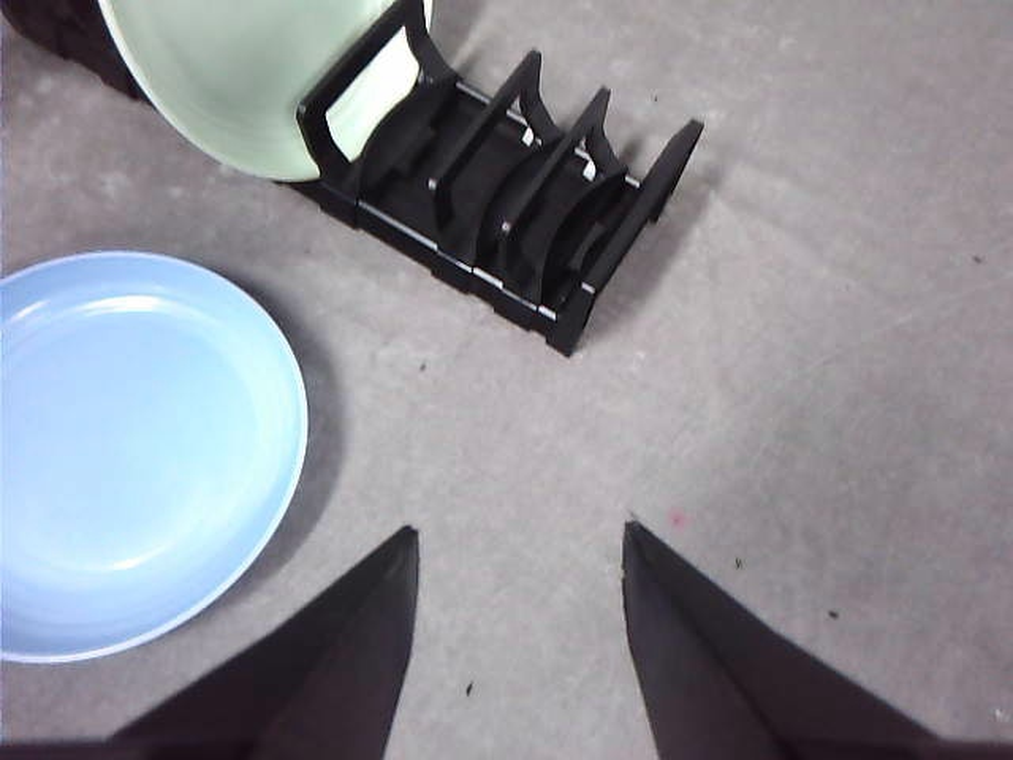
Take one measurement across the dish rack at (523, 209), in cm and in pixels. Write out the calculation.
Actual span ≈ 17.6 cm
Edges: (337, 62), (635, 240)
Span in pixels = √((635 − 337)² + (240 − 62)²) = 347 px
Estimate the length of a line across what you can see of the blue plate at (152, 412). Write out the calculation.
Actual span ≈ 19.1 cm
Edges: (153, 255), (153, 637)
Span in pixels = 637 − 255 = 382 px
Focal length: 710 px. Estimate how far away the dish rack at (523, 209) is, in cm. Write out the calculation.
Depth = focal length × actual span / span in pixels = 710 × 17.6 / 347 = 36.0 cm
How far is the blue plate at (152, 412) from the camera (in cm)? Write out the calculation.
Depth = focal length × actual span / span in pixels = 710 × 19.1 / 382 = 35.5 cm
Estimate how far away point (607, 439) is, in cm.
38.7
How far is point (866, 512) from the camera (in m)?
0.383
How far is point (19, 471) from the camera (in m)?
0.351
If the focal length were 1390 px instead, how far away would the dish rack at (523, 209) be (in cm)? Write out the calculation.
Depth = focal length × actual span / span in pixels = 1390 × 17.6 / 347 = 70.5 cm
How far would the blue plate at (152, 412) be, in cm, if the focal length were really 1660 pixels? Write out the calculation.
Depth = focal length × actual span / span in pixels = 1660 × 19.1 / 382 = 83.0 cm
